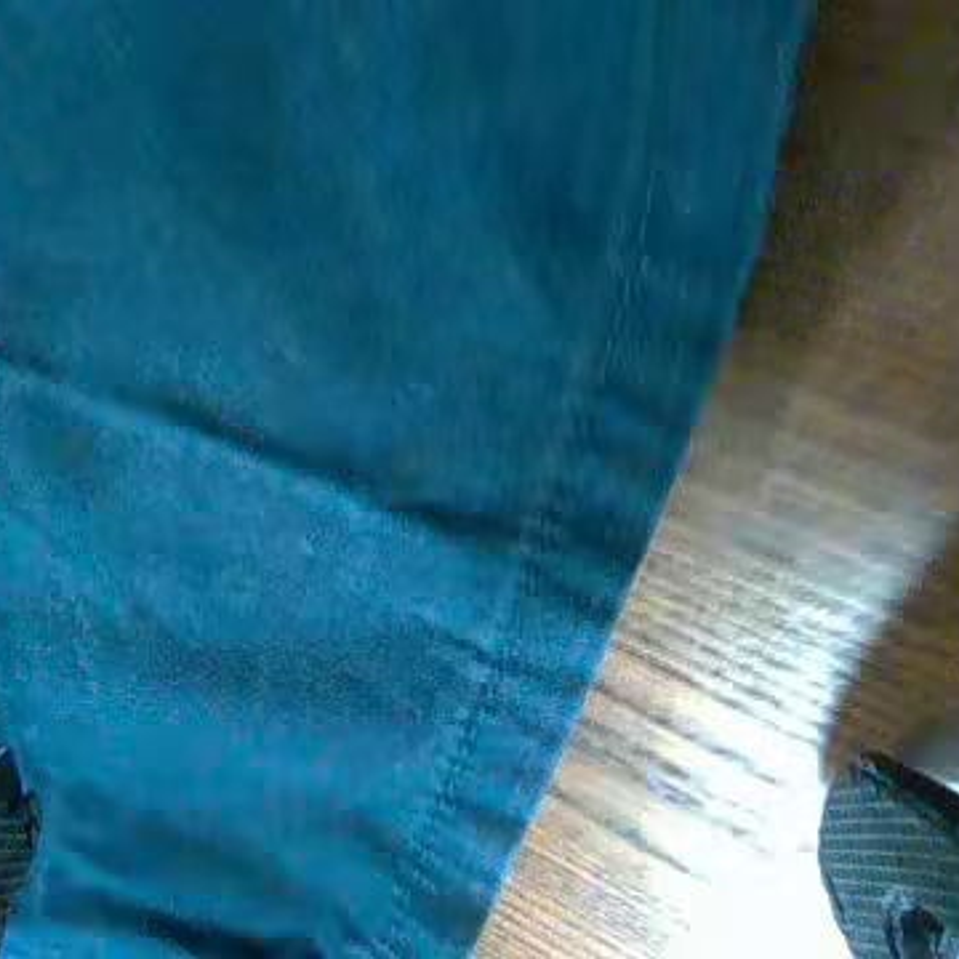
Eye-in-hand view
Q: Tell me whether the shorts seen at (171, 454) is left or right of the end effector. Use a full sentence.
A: Measured against the claw, the shorts seen at (171, 454) lies left.
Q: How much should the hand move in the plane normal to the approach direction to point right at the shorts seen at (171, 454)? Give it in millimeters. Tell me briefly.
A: Move the gripper 38 mm left and 21 mm up.
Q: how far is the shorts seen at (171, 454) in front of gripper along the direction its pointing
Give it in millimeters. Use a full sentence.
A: The approach-axis offset between the TCP and the shorts seen at (171, 454) is 45 mm.
